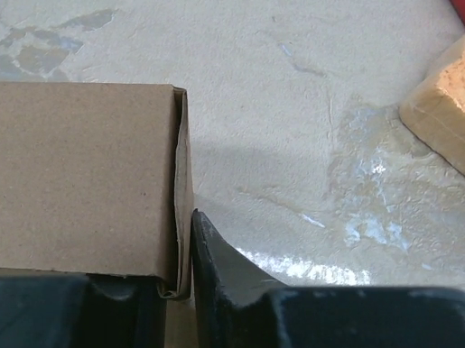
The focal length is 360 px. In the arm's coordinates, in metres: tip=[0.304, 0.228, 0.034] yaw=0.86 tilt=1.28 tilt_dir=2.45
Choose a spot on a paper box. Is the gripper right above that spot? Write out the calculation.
Paper box: at (26, 176)
Going straight down, the gripper lands at: (179, 219)
Offset right in the picture: about -0.033 m
Offset up in the picture: about -0.007 m, after correcting for the viewing angle (in raw pixels, the point is above the landing spot)
Picture right, in the arm's axes = (cos(yaw), sin(yaw)) = (cos(0.86), sin(0.86)) = (0.652, 0.758)
Picture up, in the arm's axes = (-sin(yaw), cos(yaw)) = (-0.758, 0.652)
Move = offset right * picture right + offset up * picture up = -0.033 * (0.652, 0.758) + (-0.007) * (-0.758, 0.652) = (-0.016, -0.030) m
Goal = tip + move = (0.304, 0.228) + (-0.016, -0.030) = (0.288, 0.198) m
Distance to move = sqrt((-0.016)^2 + (-0.030)^2) = 0.034 m
Lined up (within 0.02 m)? 0.034 >= 0.02, so no
